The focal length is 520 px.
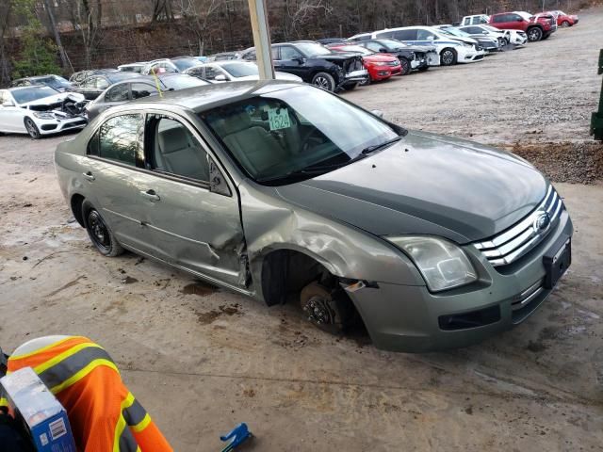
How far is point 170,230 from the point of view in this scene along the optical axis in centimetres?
380

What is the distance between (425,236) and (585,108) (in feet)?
26.8

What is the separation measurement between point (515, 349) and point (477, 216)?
2.91 ft

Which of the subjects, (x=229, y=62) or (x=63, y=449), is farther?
(x=229, y=62)

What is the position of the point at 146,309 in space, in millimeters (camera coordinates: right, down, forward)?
(-1203, 647, 4039)

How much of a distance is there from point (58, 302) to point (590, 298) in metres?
4.02

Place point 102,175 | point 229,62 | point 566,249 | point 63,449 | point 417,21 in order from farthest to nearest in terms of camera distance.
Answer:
point 417,21 > point 229,62 > point 102,175 > point 566,249 > point 63,449

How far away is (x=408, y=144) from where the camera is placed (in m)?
3.71

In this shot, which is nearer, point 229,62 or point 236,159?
point 236,159

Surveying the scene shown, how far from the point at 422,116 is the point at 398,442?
8.76 metres

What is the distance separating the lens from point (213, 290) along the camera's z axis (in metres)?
4.20

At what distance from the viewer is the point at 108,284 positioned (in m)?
4.55

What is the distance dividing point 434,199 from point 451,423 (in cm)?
115

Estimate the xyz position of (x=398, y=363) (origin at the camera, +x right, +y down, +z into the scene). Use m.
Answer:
(0.57, 0.80, 3.05)

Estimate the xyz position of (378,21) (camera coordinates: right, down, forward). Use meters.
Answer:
(6.40, -17.09, 43.41)

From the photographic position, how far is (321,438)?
8.39 ft

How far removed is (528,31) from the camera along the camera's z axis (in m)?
27.2

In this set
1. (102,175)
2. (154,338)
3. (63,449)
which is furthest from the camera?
(102,175)

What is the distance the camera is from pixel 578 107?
9.35 meters

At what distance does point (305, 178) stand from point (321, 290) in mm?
695

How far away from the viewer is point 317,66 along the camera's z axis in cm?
1488

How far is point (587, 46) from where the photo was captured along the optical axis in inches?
802

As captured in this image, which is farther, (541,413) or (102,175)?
(102,175)
